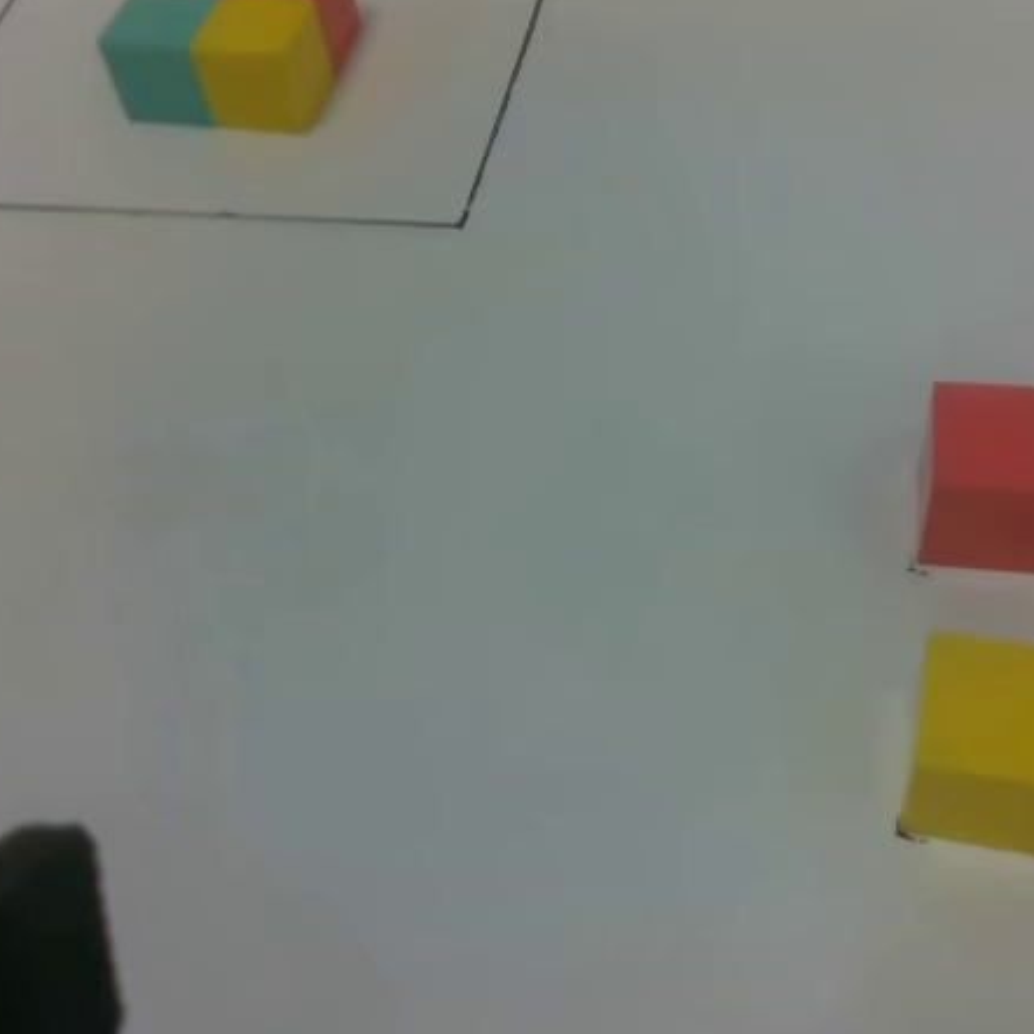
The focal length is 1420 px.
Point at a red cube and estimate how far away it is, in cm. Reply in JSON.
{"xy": [1000, 476], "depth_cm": 40.5}
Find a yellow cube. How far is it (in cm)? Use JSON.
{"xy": [1000, 742], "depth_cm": 35.4}
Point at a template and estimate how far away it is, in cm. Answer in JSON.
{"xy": [235, 45], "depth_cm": 57.1}
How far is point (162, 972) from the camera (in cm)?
37.4
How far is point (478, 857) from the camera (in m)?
0.387
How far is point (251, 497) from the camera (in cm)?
47.6
